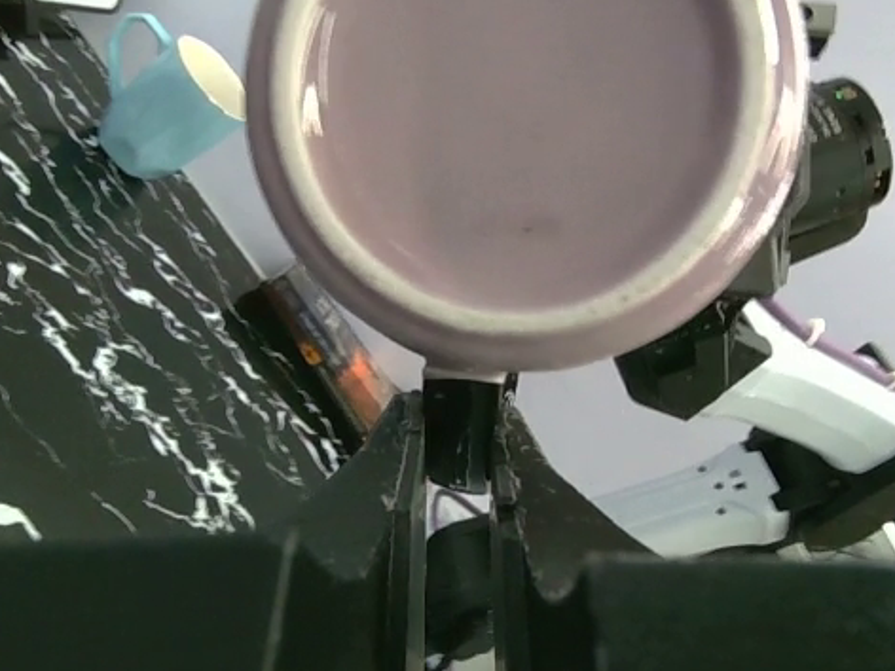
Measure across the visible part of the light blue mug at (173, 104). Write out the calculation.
Actual size ≈ 11.7 cm
Edge pixels: (165, 175), (181, 36)
Apparent size = sqrt((181 - 165)^2 + (175 - 36)^2) = 140 px
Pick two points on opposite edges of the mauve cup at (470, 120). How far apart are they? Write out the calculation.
Actual size ≈ 8.7 cm
Edge pixels: (249, 120), (801, 120)
Apparent size = 801 - 249 = 552 px
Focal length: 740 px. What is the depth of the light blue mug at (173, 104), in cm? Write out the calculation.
Distance = focal length * actual size / apparent size = 740 * 11.7 / 140 = 61.8 cm
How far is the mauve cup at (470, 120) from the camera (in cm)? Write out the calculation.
Distance = focal length * actual size / apparent size = 740 * 8.7 / 552 = 11.7 cm
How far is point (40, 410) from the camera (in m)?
0.43
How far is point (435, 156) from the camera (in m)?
0.12
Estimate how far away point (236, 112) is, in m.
0.63
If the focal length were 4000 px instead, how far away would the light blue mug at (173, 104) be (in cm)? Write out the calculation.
Distance = focal length * actual size / apparent size = 4000 * 11.7 / 140 = 334.3 cm
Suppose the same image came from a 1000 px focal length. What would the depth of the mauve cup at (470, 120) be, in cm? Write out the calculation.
Distance = focal length * actual size / apparent size = 1000 * 8.7 / 552 = 15.8 cm
